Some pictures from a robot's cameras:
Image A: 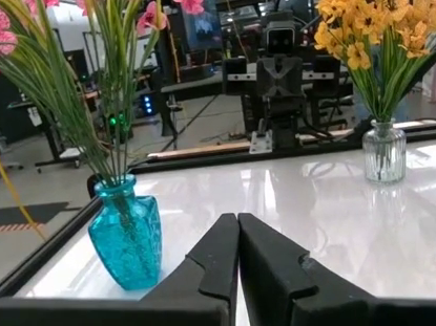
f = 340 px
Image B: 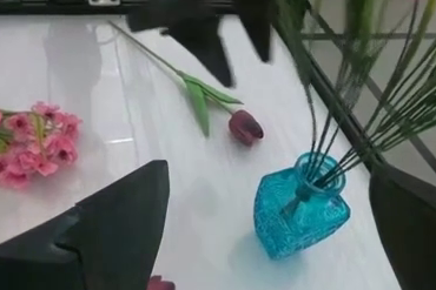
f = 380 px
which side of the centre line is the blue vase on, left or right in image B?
right
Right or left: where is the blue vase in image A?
left
